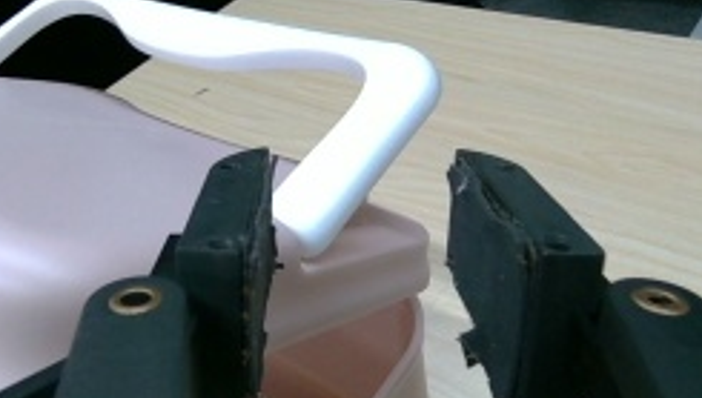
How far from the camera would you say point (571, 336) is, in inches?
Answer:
From where the picture was taken, point (571, 336) is about 3.0in away.
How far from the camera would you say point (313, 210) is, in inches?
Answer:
From where the picture was taken, point (313, 210) is about 4.3in away.
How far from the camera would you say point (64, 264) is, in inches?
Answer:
From where the picture was taken, point (64, 264) is about 3.6in away.
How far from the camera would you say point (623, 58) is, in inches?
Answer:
From where the picture was taken, point (623, 58) is about 20.2in away.
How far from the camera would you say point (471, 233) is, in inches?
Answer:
From where the picture was taken, point (471, 233) is about 3.6in away.
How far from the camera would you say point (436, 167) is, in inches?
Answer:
From where the picture was taken, point (436, 167) is about 17.9in away.
